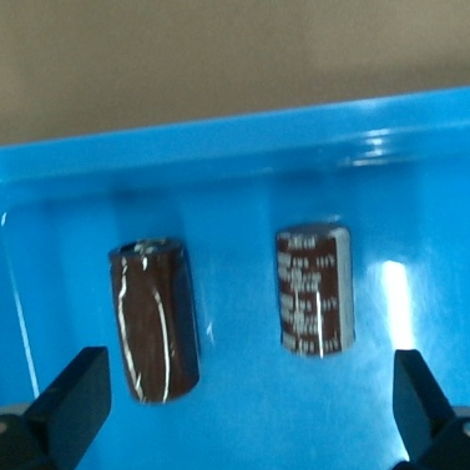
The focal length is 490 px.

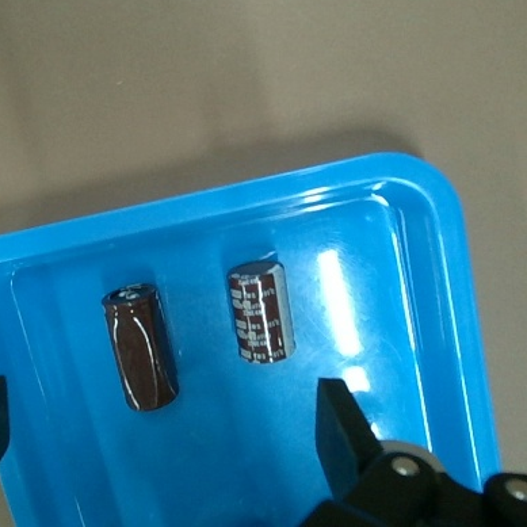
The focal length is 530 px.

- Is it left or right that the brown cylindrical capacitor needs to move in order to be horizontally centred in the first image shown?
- left
